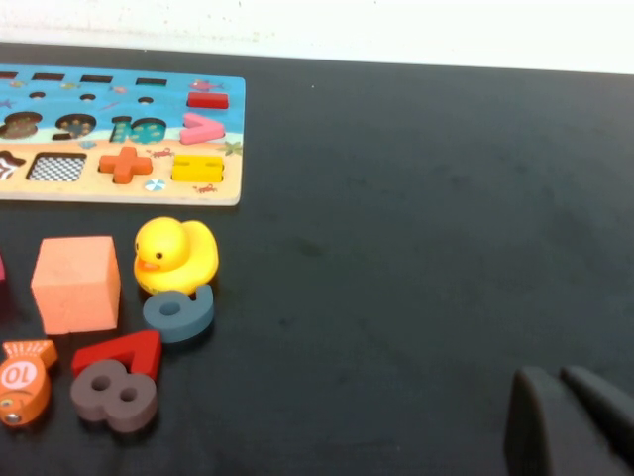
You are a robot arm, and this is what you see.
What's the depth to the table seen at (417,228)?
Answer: 14 inches, roughly.
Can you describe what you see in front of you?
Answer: I see a dark surface with a rubber duck, an orange-pink cube, number-shaped pieces, an orange fish-shaped piece and a wooden puzzle board grouped on the left, and part of a dark gripper at the lower right.
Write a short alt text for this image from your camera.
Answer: Colourful toys and a puzzle board sit on the left side of a dark tabletop.
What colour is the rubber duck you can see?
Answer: Yellow, with an orange beak
